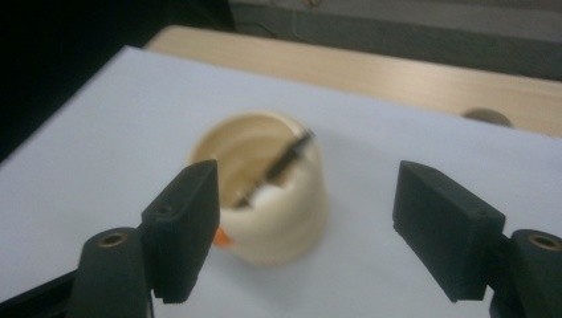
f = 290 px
> Give me the range from the camera to pixel (x=187, y=35). Answer in m. A rough figure will do.
0.52 meters from the camera.
> Does the camera see pixel (x=354, y=276) from a shorter distance than pixel (x=127, y=93)?
Yes.
> Can you tell me whether pixel (x=533, y=41) or pixel (x=118, y=40) is closer to the camera?
I'd say pixel (x=118, y=40).
> Looking at this photo, what's the depth of pixel (x=513, y=115), in m? A rough figure will do.
0.31 meters.
> What's the distance to pixel (x=316, y=176) from the camera position, in m? A rough figure will do.
It's about 0.19 meters away.
> What is the distance between pixel (x=187, y=35) and pixel (x=118, y=40), measured point to point, in m? A rough figure will do.
I get 0.57 meters.
> Checking: how far is pixel (x=533, y=41) from pixel (x=127, y=93), in m? A rough figure will do.
About 1.60 meters.
